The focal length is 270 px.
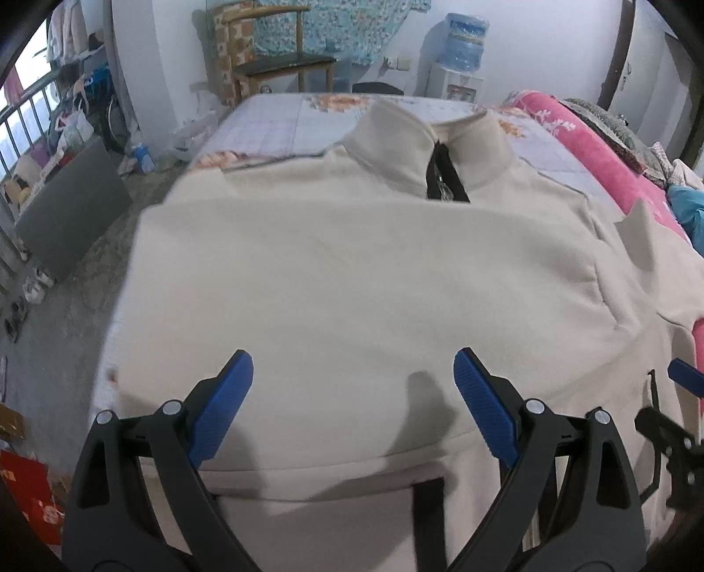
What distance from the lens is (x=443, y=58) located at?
1.17 m

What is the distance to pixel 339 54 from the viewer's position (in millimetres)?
1220

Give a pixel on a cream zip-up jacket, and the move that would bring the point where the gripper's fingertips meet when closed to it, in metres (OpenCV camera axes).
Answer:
(352, 281), offset (0.000, -0.034, 0.009)

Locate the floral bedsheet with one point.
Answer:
(285,127)

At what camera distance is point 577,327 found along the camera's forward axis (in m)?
0.12

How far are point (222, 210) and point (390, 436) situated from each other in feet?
0.55

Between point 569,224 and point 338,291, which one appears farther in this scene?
point 569,224

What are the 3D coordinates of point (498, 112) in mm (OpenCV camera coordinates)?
(277, -317, 381)

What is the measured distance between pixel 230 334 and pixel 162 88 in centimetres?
161.1

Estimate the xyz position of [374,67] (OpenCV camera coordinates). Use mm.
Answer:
(140, -1374, 1333)

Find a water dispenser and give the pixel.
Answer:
(461, 57)

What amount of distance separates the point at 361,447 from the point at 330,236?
0.12 m

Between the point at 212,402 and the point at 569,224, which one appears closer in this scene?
the point at 212,402

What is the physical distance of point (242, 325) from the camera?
0.389 feet

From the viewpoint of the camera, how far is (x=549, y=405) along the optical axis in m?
0.10

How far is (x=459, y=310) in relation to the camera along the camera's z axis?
0.13m

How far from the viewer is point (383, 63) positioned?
1.31 m

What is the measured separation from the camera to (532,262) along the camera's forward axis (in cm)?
15.2

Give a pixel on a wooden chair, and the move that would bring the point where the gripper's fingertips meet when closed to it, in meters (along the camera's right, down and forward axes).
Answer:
(282, 66), offset (-0.286, -0.909, 0.682)

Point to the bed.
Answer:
(128, 337)

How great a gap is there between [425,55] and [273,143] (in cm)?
173.9
